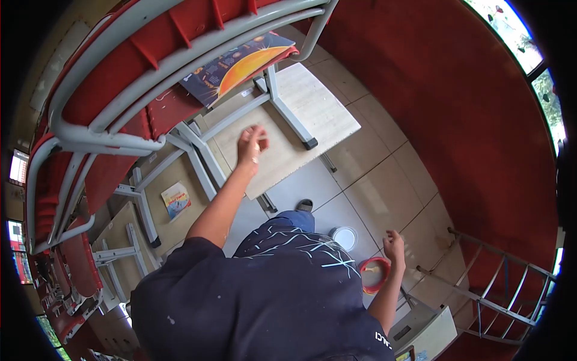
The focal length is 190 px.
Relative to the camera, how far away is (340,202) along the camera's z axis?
4.585 feet

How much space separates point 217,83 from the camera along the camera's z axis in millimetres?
383

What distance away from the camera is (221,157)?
78.0 cm

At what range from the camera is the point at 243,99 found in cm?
82.6

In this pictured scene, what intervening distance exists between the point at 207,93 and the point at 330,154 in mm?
2550

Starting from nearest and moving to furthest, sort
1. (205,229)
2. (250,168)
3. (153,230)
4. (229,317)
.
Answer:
(229,317) < (205,229) < (250,168) < (153,230)

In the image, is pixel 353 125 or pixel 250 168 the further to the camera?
pixel 353 125

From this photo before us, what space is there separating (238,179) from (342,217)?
3.733 ft

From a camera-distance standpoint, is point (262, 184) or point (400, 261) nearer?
point (400, 261)

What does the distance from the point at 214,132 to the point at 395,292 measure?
89.8 cm

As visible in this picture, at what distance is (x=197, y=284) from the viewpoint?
0.139 meters

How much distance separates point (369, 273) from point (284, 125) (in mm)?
1186

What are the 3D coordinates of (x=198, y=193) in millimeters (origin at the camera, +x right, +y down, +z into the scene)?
(-407, 38, 767)

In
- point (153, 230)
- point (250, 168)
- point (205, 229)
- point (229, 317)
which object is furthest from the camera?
point (153, 230)

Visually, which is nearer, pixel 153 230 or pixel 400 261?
pixel 400 261

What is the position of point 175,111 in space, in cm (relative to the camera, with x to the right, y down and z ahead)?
(-30.3, -19.6, 39.6)

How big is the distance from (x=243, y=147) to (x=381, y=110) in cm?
154.4

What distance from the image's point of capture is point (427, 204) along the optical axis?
134.5cm

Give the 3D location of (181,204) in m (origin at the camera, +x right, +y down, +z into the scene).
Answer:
(-0.506, 0.091, 0.764)

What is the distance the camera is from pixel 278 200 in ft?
4.553

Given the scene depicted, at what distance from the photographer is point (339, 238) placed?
1163mm

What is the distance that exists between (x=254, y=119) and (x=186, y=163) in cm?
37.6

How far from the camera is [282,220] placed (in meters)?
0.580
